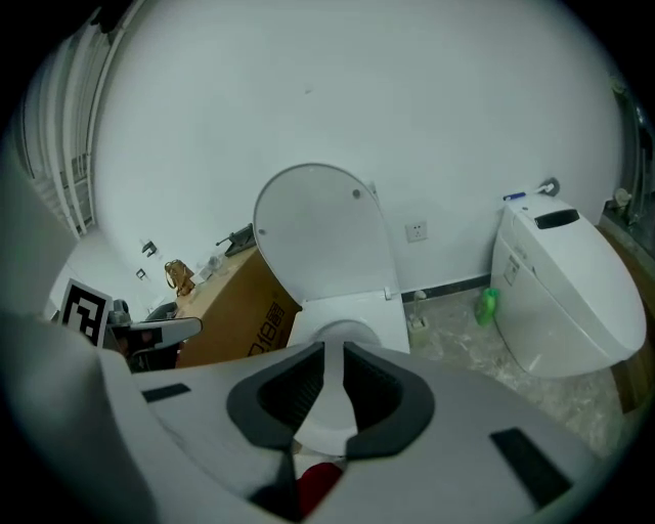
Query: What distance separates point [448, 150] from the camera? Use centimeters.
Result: 36.0
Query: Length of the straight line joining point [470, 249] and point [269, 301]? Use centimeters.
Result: 90.0
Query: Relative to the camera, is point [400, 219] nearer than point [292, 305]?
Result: yes
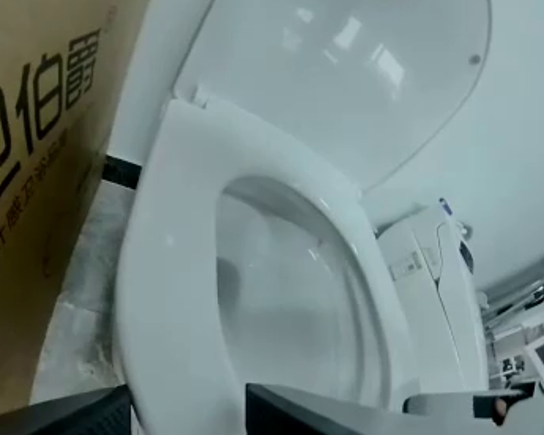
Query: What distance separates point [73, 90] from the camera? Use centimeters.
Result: 18.7
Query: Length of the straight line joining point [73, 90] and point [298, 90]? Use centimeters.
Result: 26.0
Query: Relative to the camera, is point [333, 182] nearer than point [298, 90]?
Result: no
